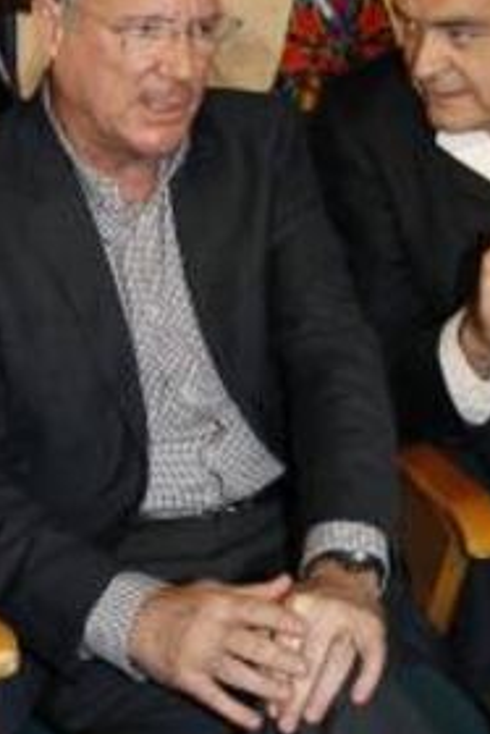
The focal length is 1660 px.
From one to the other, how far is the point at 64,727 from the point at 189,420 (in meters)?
0.36

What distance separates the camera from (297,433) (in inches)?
72.2

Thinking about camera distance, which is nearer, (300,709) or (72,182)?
(300,709)

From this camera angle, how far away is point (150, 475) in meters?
1.85

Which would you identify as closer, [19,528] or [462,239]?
[19,528]

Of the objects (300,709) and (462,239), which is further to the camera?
(462,239)

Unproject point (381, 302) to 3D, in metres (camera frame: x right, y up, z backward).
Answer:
(0.17, 0.08, -2.02)

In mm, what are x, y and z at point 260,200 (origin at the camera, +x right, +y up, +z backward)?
(18, 189, -1887)

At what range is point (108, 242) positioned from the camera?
182 cm

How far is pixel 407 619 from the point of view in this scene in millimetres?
1849

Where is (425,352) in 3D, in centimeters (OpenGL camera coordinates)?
(21, 2, -191)

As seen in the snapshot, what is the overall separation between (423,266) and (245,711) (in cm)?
68

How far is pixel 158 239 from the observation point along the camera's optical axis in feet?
6.03

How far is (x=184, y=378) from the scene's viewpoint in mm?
1852

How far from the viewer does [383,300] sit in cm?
202

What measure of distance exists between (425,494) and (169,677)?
380 millimetres

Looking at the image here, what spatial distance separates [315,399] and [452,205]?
0.32 m

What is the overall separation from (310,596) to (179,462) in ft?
1.10

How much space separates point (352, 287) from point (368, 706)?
602 mm

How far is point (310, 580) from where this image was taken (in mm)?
1675

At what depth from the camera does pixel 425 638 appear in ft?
6.06
